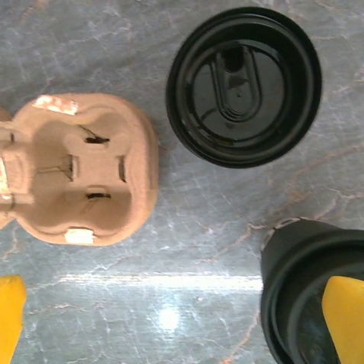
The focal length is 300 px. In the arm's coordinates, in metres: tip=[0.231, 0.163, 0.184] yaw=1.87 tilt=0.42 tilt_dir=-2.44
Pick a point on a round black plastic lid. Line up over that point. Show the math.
Round black plastic lid: pixel (243, 83)
Where the gripper would land: (208, 206)
Gap right in the picture ≈ 0.025 m
Gap up in the picture ≈ 0.089 m
Picture right, in the arm's axes = (cos(yaw), sin(yaw)) = (cos(1.87), sin(1.87)) = (-0.295, 0.956)
Picture up, in the arm's axes = (-sin(yaw), cos(yaw)) = (-0.956, -0.295)
Move = gap right × picture right + gap up × picture up = 0.025 × (-0.295, 0.956) + 0.089 × (-0.956, -0.295) = (-0.092, -0.002) m
Goal = tip + move = (0.231, 0.163) + (-0.092, -0.002) = (0.139, 0.161) m
Distance to move = √((-0.092)² + (-0.002)²) = 0.092 m
Lined up to begin with (within 0.02 m)? 0.092 ≥ 0.02, so no
